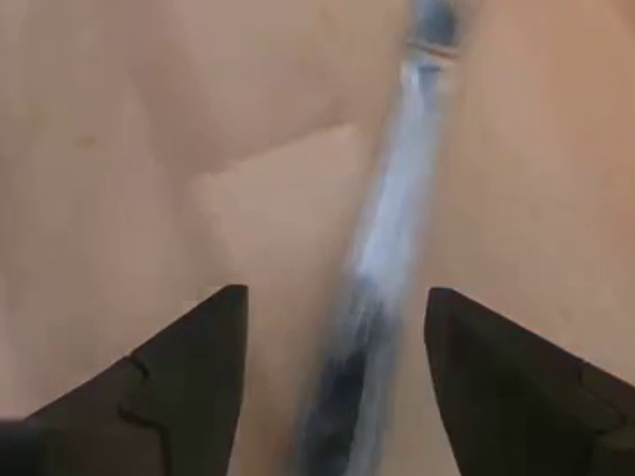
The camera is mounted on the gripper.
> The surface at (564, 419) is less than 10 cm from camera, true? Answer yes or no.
yes
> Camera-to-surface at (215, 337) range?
~7.9 cm
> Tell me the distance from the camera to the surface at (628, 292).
~14.4 cm
